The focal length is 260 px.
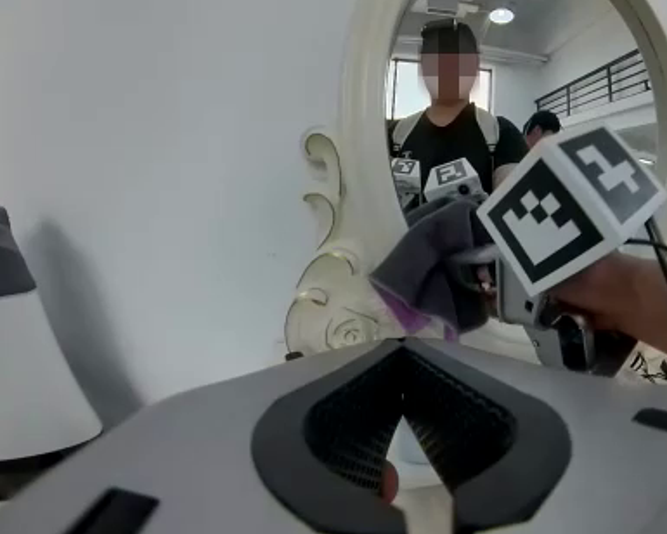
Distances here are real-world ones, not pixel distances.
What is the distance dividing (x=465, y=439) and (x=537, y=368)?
0.03m

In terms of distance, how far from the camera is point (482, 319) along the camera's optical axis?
229mm

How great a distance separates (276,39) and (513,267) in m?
0.32

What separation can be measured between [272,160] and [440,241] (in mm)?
195

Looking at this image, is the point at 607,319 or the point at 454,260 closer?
the point at 607,319

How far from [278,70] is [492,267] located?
28.7 cm

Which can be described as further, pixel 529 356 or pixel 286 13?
pixel 529 356

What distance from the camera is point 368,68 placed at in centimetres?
21.4

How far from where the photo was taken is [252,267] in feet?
1.04

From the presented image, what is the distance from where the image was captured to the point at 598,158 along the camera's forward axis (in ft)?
0.26

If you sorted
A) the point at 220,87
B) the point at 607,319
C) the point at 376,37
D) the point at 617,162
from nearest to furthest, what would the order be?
1. the point at 617,162
2. the point at 607,319
3. the point at 376,37
4. the point at 220,87

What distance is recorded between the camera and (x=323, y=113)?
0.24 metres

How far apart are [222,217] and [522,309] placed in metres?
0.31

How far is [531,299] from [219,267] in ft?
1.06

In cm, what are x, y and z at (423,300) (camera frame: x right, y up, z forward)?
(8.2, -3.3, 23.5)

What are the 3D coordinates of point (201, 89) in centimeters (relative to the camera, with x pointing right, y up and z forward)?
(-16.3, 19.3, 25.6)

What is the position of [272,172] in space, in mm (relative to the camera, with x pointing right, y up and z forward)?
(-68, 99, 274)

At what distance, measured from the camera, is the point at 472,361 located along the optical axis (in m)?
0.08

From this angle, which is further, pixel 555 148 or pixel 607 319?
pixel 607 319

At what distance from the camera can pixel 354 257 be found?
283mm

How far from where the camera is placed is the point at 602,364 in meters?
0.12

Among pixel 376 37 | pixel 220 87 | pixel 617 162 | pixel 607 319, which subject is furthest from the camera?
pixel 220 87

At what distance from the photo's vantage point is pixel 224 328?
0.36 meters
